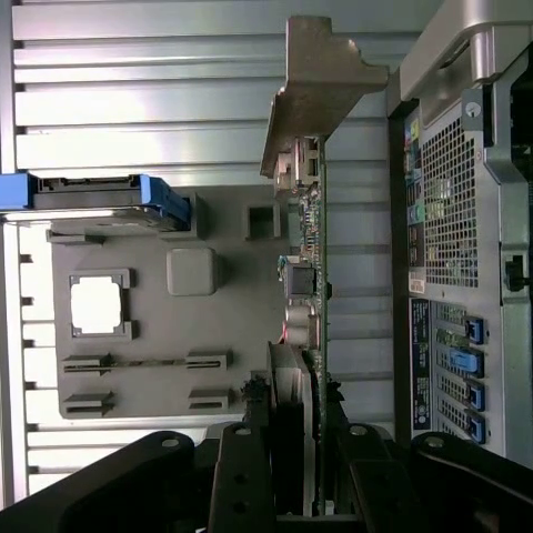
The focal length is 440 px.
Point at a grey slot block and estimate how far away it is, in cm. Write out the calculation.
Pixel: (89, 404)
Opposite edges: (62, 406), (112, 404)
Apparent span = sqrt((112 - 62)**2 + (406 - 404)**2) = 50 px
Physical span ~ 4.2 cm
Depth = focal length * physical span / apparent span = 440 * 4.2 / 50 = 37.0 cm
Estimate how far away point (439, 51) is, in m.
0.277
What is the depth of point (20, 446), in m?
0.412
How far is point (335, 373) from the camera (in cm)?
40.9
